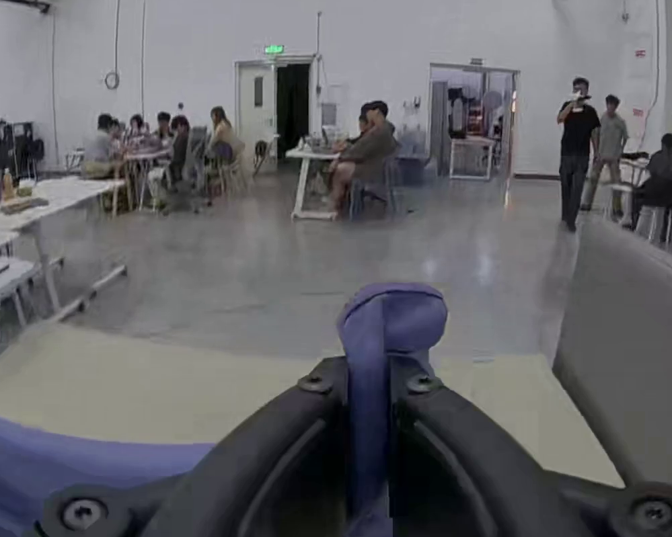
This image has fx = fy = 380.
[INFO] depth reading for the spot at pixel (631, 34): 4.9 m.
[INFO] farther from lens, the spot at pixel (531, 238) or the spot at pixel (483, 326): The spot at pixel (531, 238).
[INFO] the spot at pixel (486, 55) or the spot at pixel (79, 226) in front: The spot at pixel (79, 226).
